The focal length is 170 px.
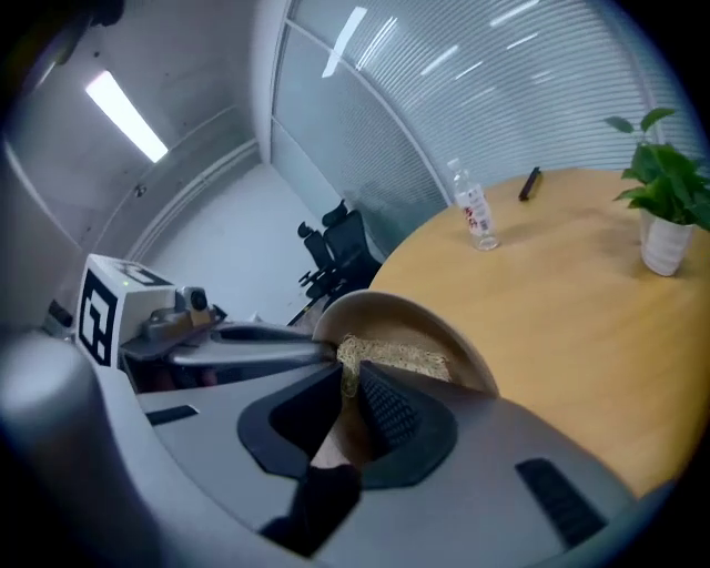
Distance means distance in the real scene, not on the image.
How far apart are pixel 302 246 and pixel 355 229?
1.57 meters

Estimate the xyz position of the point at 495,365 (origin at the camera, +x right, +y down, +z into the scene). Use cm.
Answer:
(19.8, 11.9, 17.9)

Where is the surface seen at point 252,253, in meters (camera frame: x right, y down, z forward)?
(-1.656, -0.453, 2.460)

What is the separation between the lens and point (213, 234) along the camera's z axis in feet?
7.20

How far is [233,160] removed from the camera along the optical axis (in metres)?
1.85

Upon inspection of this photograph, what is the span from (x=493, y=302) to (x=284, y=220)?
2.90 meters

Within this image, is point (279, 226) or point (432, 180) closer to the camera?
point (432, 180)

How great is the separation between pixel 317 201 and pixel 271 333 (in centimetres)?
243.2

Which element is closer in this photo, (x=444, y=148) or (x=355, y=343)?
(x=355, y=343)

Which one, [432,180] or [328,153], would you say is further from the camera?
[328,153]

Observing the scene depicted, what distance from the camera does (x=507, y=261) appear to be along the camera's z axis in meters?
0.28

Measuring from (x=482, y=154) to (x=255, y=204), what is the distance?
2.94m

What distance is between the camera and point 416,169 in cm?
90.2

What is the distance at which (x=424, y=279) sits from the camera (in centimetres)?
44.2

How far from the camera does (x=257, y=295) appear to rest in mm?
2564

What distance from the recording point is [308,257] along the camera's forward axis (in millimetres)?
2782

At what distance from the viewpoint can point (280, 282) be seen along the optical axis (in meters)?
2.67

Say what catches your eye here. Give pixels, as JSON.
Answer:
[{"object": "scrubber", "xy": [394, 358]}]
